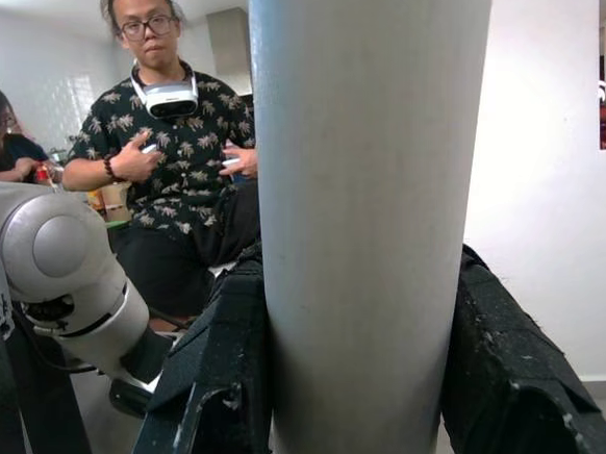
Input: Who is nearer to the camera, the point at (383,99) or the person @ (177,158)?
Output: the point at (383,99)
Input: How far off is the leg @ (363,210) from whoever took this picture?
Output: 5.8 cm
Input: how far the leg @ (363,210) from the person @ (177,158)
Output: 115.2 cm
